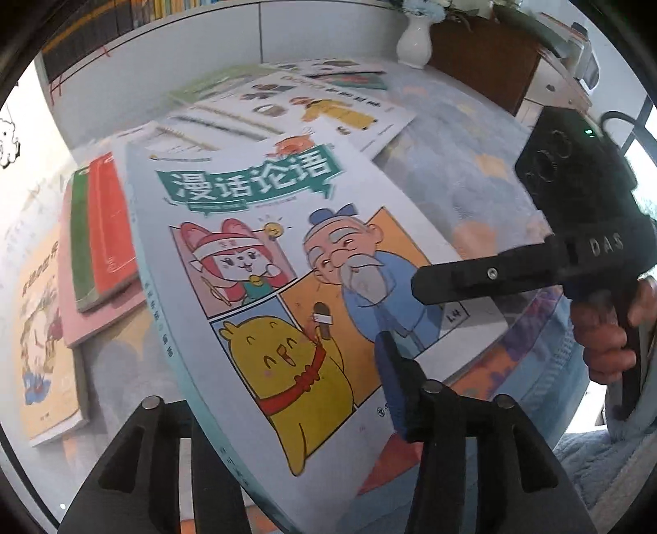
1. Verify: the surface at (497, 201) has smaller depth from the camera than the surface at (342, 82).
yep
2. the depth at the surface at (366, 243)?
The depth is 5.9 inches.
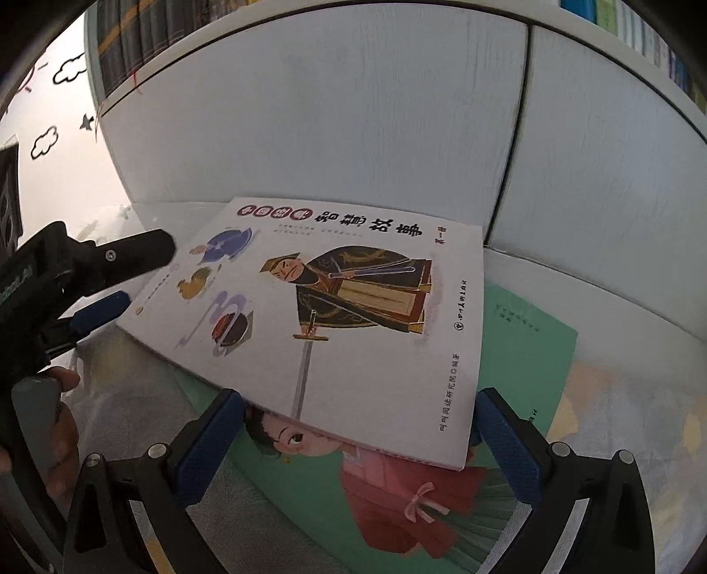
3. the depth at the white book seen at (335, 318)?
The depth is 5.6 inches.
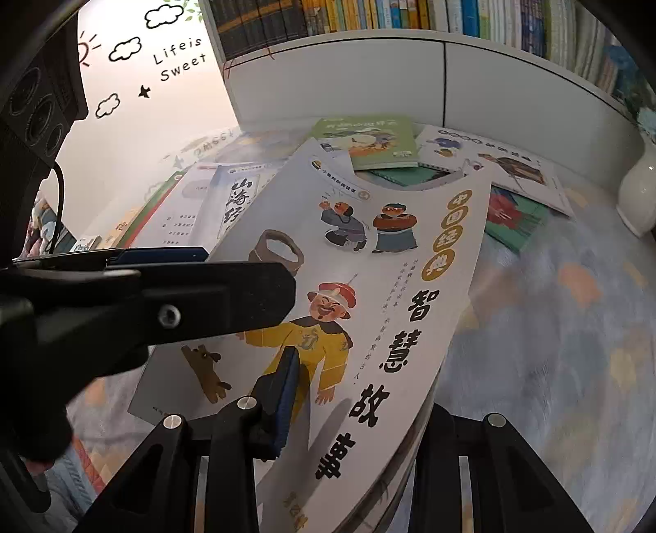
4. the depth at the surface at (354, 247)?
The depth is 6.8 inches.
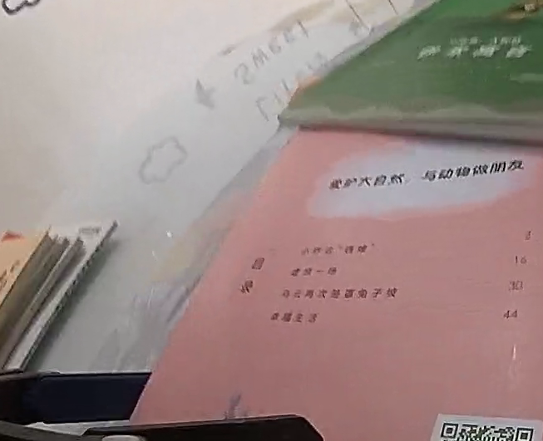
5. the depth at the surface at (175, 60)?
The depth is 62.4 inches.
